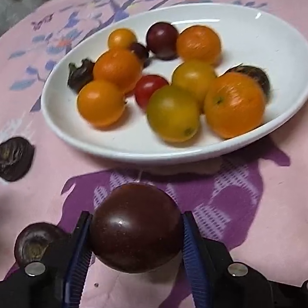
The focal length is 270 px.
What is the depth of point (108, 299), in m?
0.138
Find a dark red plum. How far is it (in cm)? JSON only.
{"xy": [137, 233], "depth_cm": 10.4}
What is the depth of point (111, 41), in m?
0.287
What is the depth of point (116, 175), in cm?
19.4
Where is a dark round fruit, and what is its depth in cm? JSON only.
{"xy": [36, 242], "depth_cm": 15.0}
